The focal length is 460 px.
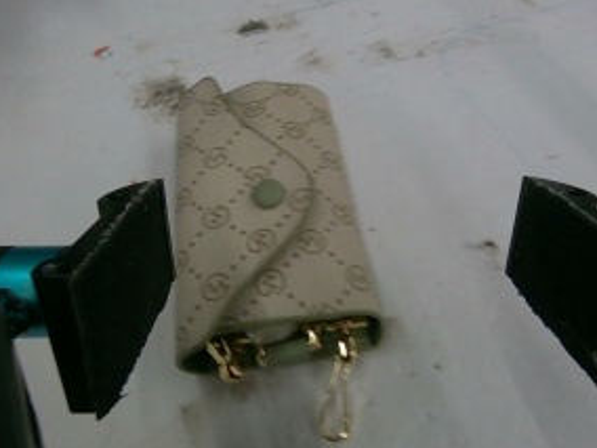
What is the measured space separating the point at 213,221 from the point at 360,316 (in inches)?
2.10

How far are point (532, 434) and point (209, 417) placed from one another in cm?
9.5

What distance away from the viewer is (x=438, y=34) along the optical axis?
24.4 centimetres

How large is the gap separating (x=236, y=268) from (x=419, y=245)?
2.90 inches

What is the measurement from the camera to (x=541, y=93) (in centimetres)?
21.6

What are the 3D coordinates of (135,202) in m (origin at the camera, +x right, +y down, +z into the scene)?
(-0.033, -0.004, 0.094)

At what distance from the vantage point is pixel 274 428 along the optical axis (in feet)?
0.435

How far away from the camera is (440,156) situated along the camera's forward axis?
0.193 metres

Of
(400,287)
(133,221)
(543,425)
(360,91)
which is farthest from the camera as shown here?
(360,91)

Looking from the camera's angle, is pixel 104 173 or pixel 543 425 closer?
pixel 543 425

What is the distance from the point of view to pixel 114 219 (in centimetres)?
8.7

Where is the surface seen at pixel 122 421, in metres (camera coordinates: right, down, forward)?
(-0.052, 0.059, 0.134)

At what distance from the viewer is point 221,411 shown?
0.136m

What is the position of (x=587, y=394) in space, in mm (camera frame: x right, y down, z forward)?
(88, 52, 136)

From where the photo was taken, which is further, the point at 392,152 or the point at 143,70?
the point at 143,70

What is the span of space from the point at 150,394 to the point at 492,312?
114 mm

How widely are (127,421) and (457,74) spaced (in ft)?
0.672

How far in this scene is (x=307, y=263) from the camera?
13.3 cm

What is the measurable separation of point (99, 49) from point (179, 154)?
117 mm

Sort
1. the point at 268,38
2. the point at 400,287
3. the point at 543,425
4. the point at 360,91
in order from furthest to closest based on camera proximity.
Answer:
the point at 268,38
the point at 360,91
the point at 400,287
the point at 543,425

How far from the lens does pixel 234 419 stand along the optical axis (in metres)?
0.134

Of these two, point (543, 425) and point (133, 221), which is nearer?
point (133, 221)

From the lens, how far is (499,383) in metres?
0.139
